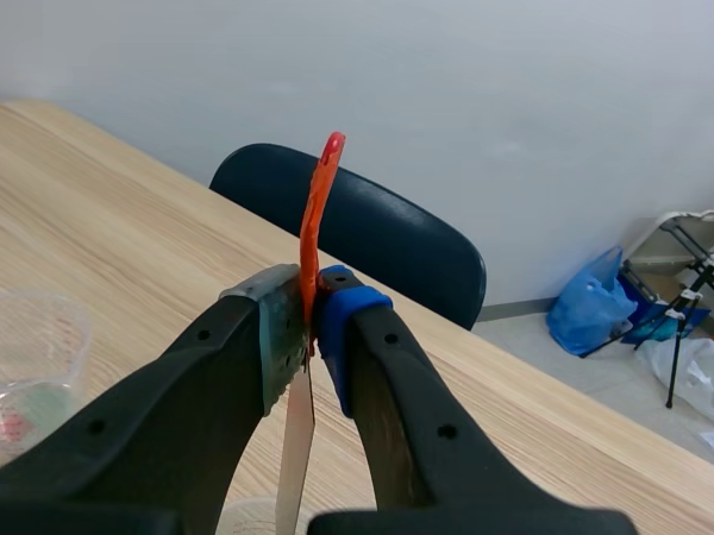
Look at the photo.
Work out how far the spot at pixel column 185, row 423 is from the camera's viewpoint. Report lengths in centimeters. 7.4
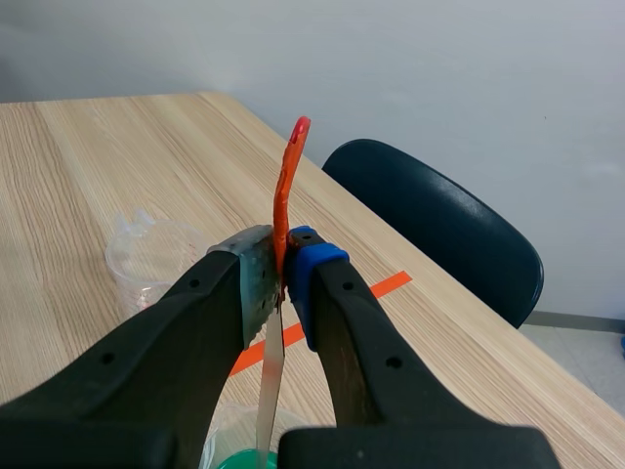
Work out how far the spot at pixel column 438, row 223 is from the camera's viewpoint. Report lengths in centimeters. 63.3
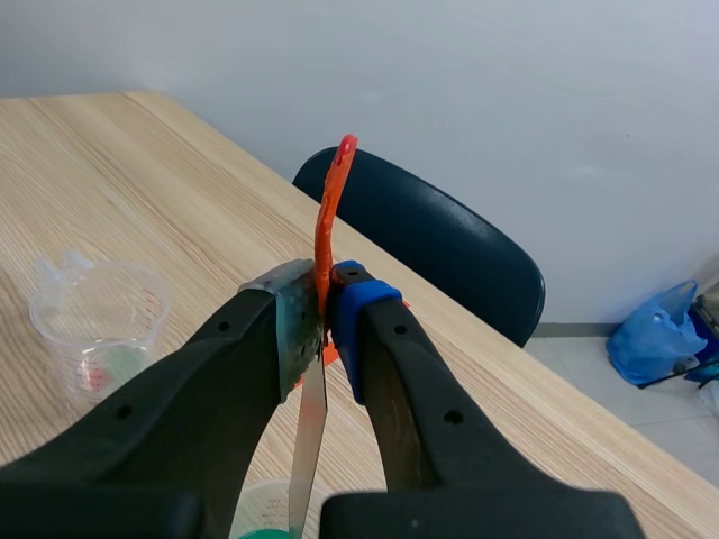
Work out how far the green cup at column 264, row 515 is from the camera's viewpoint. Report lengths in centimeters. 32.6
